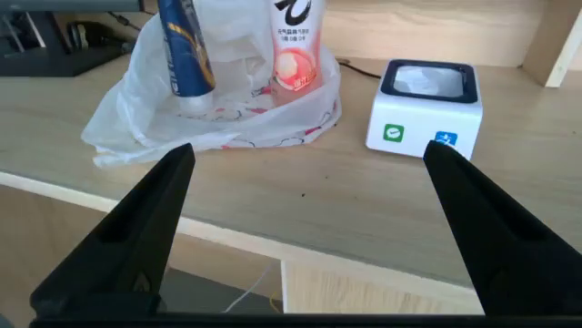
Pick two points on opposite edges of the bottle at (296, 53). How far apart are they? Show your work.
Physical size: about 5.4 cm
Endpoints: (274, 53), (319, 53)
Size in pixels = 319 - 274 = 45 px
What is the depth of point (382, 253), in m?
0.21
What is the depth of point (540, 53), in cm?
49.0
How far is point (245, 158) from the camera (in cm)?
30.4
